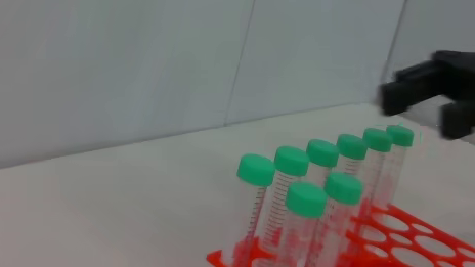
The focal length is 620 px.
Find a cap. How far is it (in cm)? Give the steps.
Location: (305, 197)
Endpoints: (287, 193), (324, 205)
Span in pixels = √((324 − 287)² + (205 − 193)²) = 39 px
Real span ≈ 2.0 cm
Depth = focal length × real span ÷ span in pixels = 620 × 2.0 ÷ 39 = 31.8 cm
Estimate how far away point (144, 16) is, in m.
0.61
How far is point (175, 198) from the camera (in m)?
0.55
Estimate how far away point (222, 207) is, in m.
0.55
